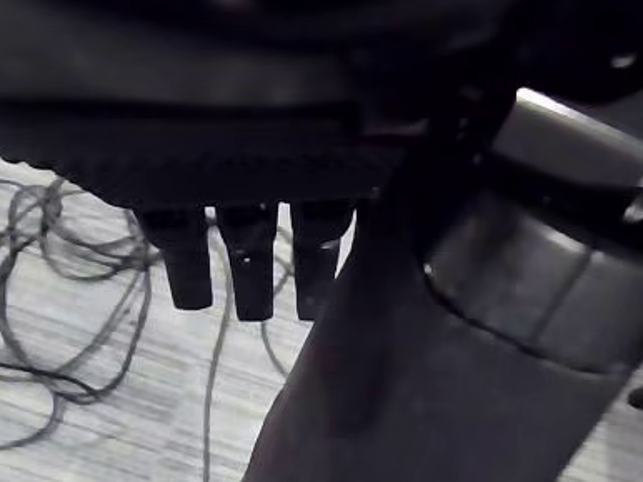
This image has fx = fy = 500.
### Which one is closer up, the spot at column 618, row 441 or the spot at column 353, row 187?
spot at column 353, row 187

### What's the camera's distance to the spot at column 250, row 312, in mm? Number only.
202

### How far is the spot at column 353, row 187 to the spot at column 250, row 312, in mm? Number only.
136

### depth of the spot at column 119, row 427
(in mm) Number only.
603

